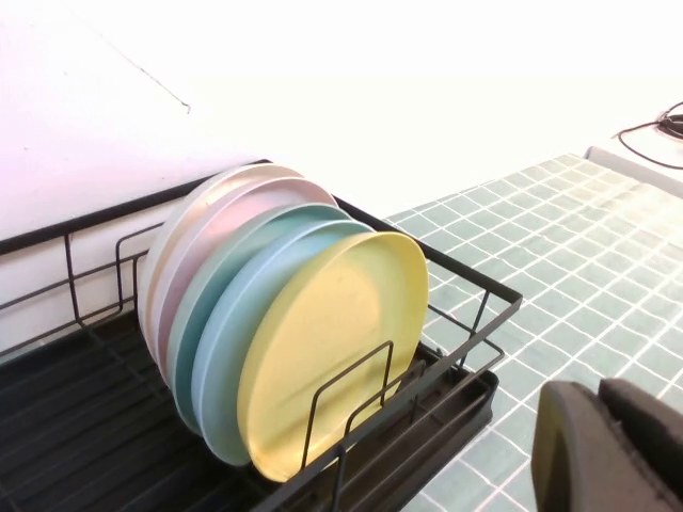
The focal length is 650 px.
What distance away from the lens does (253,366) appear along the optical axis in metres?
0.38

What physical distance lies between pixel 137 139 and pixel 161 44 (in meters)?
0.08

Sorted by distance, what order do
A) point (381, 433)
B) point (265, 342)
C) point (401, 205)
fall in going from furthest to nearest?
point (401, 205)
point (381, 433)
point (265, 342)

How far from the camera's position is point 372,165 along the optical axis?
0.80 meters

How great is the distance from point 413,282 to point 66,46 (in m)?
0.31

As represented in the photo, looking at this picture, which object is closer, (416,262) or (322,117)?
(416,262)

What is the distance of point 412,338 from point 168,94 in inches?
11.64

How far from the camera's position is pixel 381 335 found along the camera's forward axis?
49.8 centimetres

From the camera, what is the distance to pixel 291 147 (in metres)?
0.69

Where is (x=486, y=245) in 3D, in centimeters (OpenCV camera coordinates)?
(18.7, -2.1, 85.6)

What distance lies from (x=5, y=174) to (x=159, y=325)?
20.0 cm

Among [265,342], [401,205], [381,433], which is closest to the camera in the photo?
[265,342]

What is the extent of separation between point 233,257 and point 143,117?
220mm

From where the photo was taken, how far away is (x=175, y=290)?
0.41 meters

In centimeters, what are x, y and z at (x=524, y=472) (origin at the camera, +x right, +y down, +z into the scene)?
(14.5, 16.9, 52.7)

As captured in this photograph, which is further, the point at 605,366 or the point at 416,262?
the point at 605,366

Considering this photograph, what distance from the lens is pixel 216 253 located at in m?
0.40

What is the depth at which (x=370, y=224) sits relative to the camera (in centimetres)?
58.4

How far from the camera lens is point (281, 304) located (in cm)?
38.1

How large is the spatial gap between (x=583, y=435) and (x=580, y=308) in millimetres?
697

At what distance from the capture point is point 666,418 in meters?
0.10

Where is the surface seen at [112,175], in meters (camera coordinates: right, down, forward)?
(-0.199, -0.075, 0.562)

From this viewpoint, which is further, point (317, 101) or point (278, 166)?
point (317, 101)
